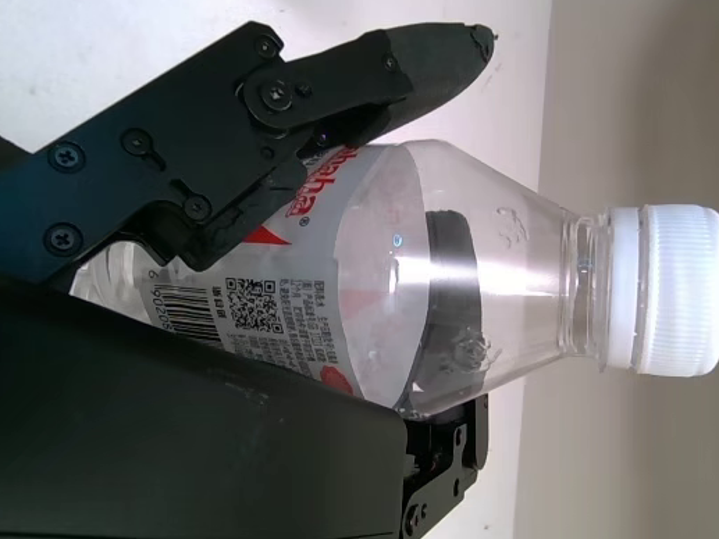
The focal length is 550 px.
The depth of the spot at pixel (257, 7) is 28.4 centimeters.
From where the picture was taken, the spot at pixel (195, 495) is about 6.1 centimeters away.
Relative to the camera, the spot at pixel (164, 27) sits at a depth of 23.5 centimeters.
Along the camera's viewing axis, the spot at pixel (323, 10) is 33.0 centimeters out.
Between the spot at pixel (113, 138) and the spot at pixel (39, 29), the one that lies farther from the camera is the spot at pixel (39, 29).
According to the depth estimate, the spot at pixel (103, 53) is 21.1 centimeters from the camera.
